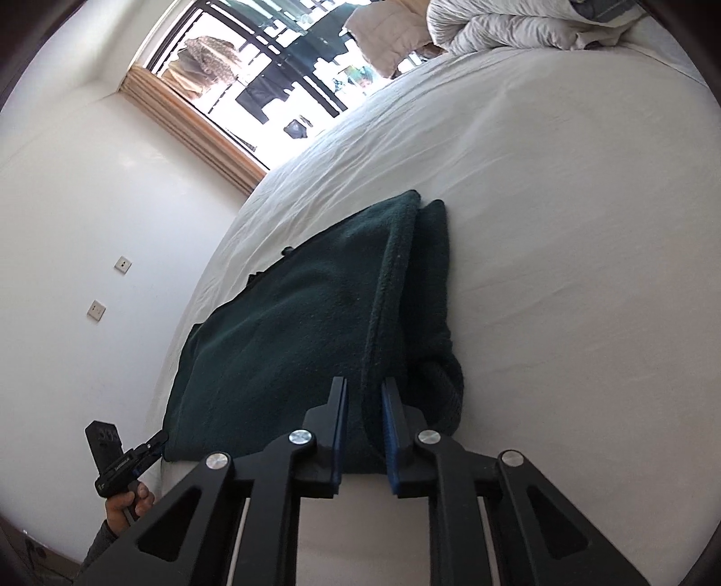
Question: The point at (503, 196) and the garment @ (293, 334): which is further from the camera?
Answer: garment @ (293, 334)

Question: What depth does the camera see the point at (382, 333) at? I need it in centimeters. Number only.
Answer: 13.4

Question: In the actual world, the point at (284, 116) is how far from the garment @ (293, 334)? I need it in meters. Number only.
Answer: 3.694

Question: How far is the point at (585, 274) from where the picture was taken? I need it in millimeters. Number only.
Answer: 119

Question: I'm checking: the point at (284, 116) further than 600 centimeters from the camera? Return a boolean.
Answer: False

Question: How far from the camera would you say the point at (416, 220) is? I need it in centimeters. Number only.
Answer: 22.1

